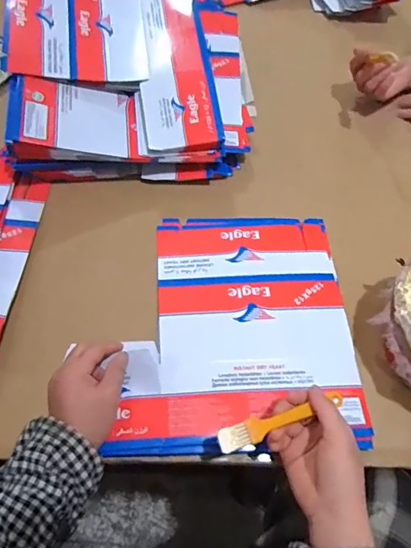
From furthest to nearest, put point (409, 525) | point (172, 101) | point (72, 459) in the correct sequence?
1. point (172, 101)
2. point (409, 525)
3. point (72, 459)

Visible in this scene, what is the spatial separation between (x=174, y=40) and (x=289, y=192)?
293mm

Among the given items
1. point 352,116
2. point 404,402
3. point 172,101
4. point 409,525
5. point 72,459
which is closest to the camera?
point 72,459

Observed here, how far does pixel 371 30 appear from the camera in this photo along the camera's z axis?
2.827 feet

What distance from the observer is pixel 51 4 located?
0.635 meters

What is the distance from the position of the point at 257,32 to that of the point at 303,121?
250 mm

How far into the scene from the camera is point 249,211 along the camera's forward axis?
672 millimetres

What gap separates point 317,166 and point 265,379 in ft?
1.207

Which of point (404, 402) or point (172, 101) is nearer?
point (404, 402)

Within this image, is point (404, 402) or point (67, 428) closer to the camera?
point (67, 428)

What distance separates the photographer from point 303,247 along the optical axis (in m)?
0.610

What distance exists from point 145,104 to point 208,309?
0.306 m

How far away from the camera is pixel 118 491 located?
43.77 inches

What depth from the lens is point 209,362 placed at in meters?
0.512

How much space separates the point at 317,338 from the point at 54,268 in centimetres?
35.8

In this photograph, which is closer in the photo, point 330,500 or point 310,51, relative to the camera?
point 330,500

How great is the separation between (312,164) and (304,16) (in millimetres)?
387

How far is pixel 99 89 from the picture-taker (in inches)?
24.41

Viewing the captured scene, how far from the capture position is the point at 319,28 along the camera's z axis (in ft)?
2.831

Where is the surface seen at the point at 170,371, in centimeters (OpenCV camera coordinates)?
(-4.0, 11.3, 50.6)

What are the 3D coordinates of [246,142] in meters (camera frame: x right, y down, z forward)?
(0.062, -0.202, 0.665)

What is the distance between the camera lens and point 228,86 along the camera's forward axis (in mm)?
676

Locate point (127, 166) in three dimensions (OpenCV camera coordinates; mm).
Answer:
(-119, -163, 651)
